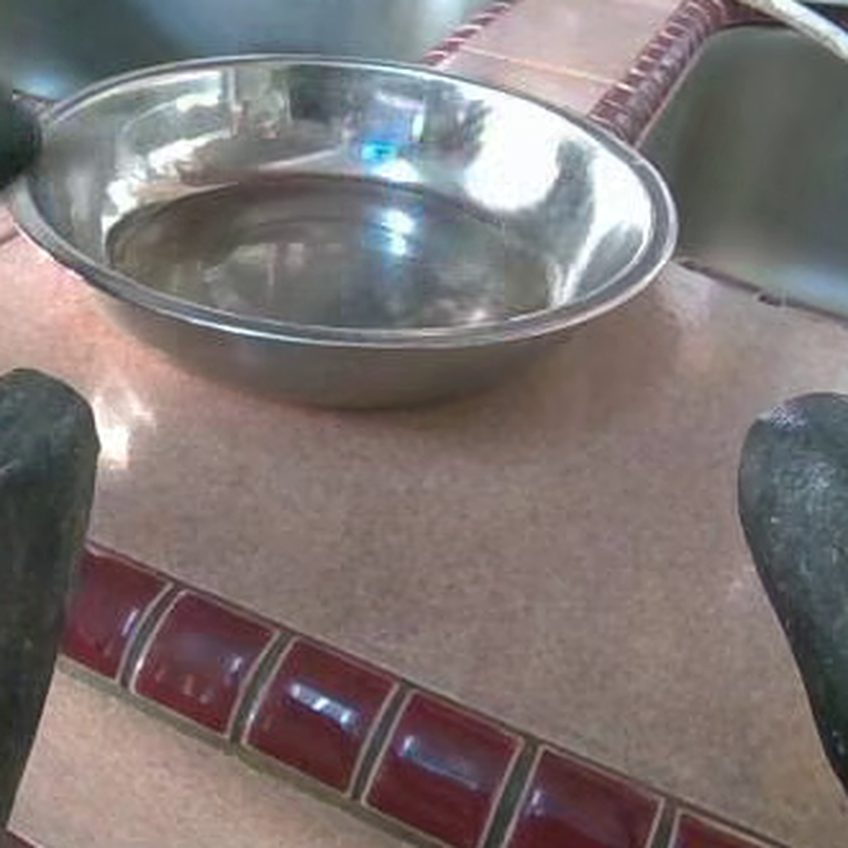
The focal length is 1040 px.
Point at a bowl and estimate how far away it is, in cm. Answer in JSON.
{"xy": [326, 231], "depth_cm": 26.4}
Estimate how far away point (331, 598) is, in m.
0.17
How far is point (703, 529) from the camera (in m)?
0.18
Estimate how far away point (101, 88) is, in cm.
25.6
